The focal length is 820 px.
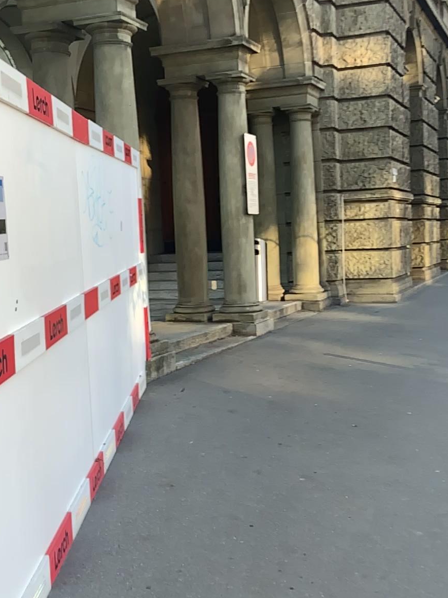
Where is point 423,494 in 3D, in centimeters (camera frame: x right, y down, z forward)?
(107, 105, 437)

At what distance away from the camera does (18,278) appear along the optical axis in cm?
315

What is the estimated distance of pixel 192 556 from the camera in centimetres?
374

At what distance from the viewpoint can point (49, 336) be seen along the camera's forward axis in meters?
3.71

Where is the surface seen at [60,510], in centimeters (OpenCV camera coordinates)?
(-76, 98, 386)

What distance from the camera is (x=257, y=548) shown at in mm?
3792

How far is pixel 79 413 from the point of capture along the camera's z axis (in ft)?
14.6

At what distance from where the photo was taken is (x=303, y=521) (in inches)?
161

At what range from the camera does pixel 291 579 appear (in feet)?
11.4

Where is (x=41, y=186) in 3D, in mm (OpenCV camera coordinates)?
(-793, -492, 3622)

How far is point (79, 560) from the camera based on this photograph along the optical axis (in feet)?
12.2

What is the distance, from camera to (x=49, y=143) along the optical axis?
3840 millimetres
